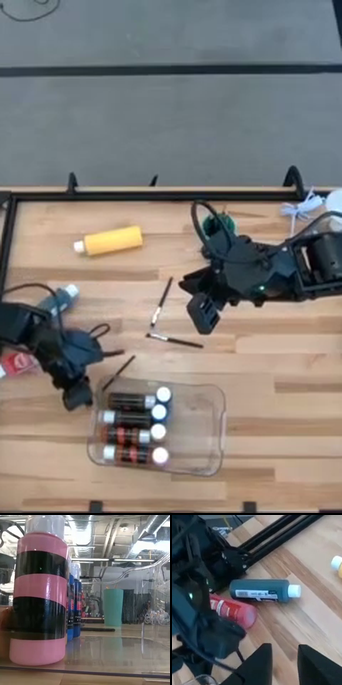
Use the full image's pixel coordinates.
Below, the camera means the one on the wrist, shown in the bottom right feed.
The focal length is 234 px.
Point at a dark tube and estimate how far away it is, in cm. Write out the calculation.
Position in the image: (262, 591)
Edges: (229, 587), (300, 592)
Size in the image = √((300 − 229)² + (592 − 587)²) = 71 px
Real size ≈ 16.5 cm
Depth = focal length × real size ÷ size in the image = 234 × 16.5 ÷ 71 = 54.4 cm
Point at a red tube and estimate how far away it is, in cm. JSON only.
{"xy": [233, 612], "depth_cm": 51.1}
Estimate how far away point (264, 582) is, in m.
0.52
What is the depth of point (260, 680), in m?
0.07
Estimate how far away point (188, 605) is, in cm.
31.3
